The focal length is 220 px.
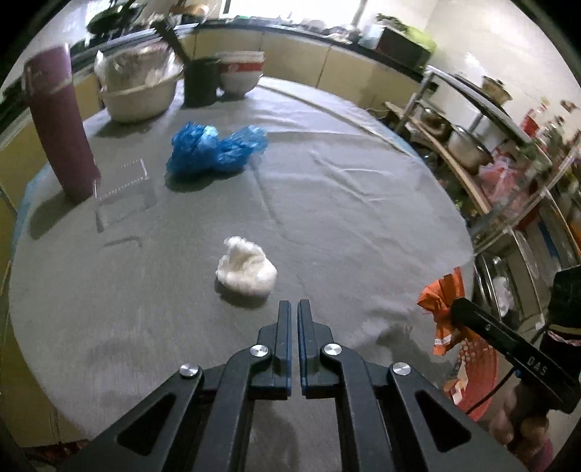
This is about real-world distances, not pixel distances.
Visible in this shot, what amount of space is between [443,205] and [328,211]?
0.27m

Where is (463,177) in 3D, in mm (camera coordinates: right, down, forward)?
(610, -254, 577)

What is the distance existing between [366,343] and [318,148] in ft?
1.03

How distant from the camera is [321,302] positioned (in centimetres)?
21.3

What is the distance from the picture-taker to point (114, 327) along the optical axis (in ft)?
0.49

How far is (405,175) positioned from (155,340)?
479 millimetres

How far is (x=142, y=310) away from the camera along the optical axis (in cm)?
16.5

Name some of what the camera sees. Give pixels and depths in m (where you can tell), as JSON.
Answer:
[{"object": "purple flask", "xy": [60, 120]}, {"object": "black cup", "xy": [202, 82], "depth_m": 0.325}, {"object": "crumpled blue plastic bag", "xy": [218, 147], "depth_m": 0.235}, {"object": "crumpled white tissue", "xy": [247, 271], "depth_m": 0.181}, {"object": "covered metal basin", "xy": [134, 68]}]

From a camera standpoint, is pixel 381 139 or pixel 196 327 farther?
pixel 381 139

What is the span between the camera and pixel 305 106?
455mm

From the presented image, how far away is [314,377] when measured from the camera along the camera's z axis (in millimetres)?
71

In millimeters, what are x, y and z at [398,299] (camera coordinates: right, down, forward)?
(127, 59, 235)

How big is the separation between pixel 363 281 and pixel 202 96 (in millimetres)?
450

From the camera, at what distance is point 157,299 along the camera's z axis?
175mm

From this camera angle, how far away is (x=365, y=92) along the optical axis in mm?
1200

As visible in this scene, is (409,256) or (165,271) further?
(409,256)

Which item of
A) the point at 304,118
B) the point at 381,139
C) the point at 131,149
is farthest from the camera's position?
the point at 381,139

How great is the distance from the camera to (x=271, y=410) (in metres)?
0.15
